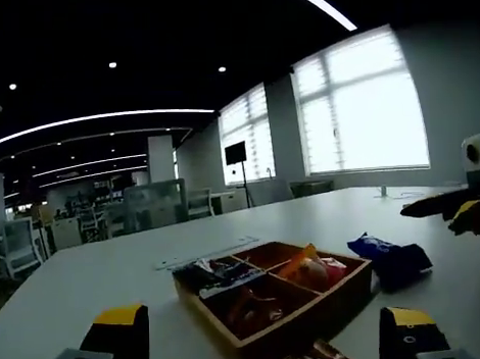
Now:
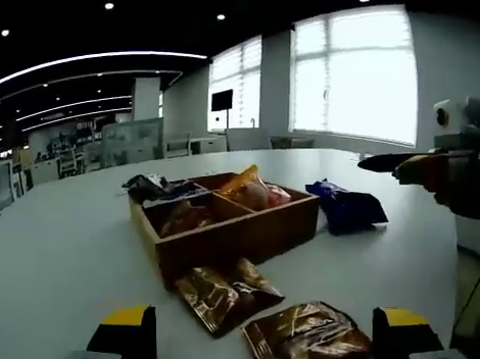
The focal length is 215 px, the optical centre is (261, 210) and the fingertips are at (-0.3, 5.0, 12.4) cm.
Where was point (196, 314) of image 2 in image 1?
out of view
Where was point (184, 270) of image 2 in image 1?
out of view
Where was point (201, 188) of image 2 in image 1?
[254, 267]
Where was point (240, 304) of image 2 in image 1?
out of view
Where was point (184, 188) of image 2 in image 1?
[236, 270]
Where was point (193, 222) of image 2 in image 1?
[265, 315]
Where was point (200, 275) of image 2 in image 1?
out of view
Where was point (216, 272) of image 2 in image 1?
out of view
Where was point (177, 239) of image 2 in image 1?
[258, 338]
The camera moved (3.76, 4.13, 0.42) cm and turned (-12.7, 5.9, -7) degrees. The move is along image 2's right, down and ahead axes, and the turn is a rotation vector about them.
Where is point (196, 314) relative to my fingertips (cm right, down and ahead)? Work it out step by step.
Same point in image 1: out of view, so can't triangulate
Depth ≈ 14.3 cm
Right of the camera ≈ -4.9 cm
Down from the camera ≈ 7.8 cm
Offset = (right, down, depth) - fingertips = (-4.9, 7.8, 14.3) - (-0.3, 5.0, 12.4) = (-4.6, 2.8, 1.9) cm
Between the fingers? no
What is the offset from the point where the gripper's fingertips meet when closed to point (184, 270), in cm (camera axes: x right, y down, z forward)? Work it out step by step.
Same point in image 1: out of view, so can't triangulate
Depth ≈ 16.8 cm
Right of the camera ≈ -6.5 cm
Down from the camera ≈ 5.1 cm
Offset = (right, down, depth) - fingertips = (-6.5, 5.1, 16.8) - (-0.3, 5.0, 12.4) = (-6.2, 0.1, 4.4) cm
Between the fingers? no
